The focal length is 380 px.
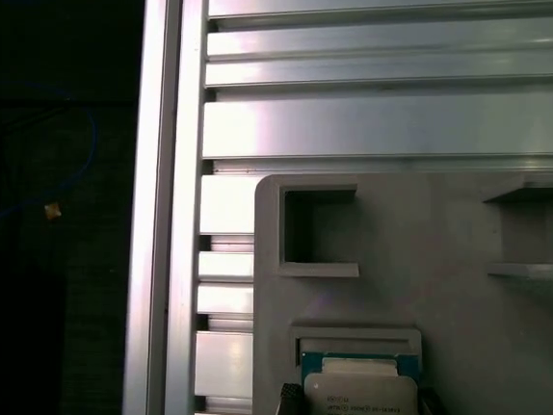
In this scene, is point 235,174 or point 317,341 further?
point 235,174

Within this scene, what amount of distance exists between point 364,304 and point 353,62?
121mm

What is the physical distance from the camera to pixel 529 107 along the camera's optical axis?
18.1 centimetres

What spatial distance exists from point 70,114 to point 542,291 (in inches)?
45.51

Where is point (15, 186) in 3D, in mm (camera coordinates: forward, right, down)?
(1044, -706, -57)

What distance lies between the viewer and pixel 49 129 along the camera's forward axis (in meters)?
1.054

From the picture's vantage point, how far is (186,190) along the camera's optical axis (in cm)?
19.8

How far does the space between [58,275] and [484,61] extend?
1.088m

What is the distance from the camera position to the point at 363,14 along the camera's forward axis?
196 mm

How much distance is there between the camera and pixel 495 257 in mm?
170

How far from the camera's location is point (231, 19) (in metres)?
0.207

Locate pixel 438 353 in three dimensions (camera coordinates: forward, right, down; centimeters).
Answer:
(16.9, 7.3, 6.6)

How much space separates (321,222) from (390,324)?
0.186ft

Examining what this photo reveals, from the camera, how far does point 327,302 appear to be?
177 mm

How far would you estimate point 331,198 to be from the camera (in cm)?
17.0

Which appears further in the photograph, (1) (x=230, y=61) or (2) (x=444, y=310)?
(1) (x=230, y=61)

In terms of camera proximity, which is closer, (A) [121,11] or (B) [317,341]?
(B) [317,341]
